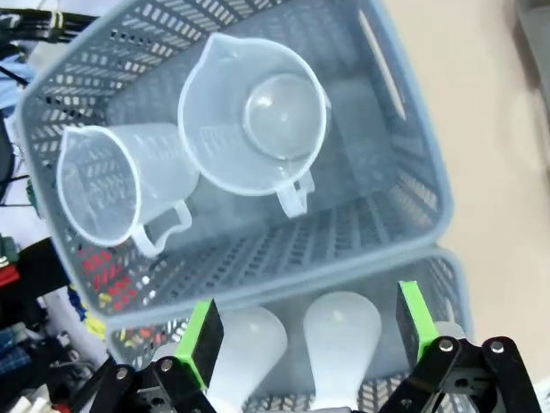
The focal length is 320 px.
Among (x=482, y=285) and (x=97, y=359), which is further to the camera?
(x=97, y=359)

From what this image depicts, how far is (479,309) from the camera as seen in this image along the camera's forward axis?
0.307 meters

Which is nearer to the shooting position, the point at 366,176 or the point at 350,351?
the point at 350,351

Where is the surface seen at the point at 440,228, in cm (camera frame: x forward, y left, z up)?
(17.3, -9.7, -1.3)

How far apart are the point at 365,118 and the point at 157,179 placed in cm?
18.9

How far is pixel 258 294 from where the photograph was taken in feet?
0.683

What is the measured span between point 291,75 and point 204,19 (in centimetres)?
9.7

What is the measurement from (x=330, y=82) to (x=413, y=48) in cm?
8.8

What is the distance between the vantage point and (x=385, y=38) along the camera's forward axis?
16.1cm

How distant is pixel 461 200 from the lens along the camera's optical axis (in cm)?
28.5

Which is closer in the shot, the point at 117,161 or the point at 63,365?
the point at 117,161

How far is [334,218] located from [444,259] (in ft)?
0.379

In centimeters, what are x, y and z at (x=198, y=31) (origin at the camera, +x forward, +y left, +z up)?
(27.2, 7.3, 16.6)

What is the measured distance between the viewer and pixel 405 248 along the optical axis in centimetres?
18.0

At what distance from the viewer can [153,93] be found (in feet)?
1.049

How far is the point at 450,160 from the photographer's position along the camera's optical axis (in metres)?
0.278

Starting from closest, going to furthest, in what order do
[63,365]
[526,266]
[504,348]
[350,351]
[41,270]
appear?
[504,348], [350,351], [526,266], [41,270], [63,365]

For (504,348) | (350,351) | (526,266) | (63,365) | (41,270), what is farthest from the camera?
(63,365)

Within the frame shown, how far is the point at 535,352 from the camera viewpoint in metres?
0.302

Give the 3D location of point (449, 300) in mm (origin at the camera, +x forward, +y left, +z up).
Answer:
(217, -134, -72)

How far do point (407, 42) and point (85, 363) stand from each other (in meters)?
2.559

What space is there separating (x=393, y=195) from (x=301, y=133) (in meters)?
0.102

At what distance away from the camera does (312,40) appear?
0.273 metres
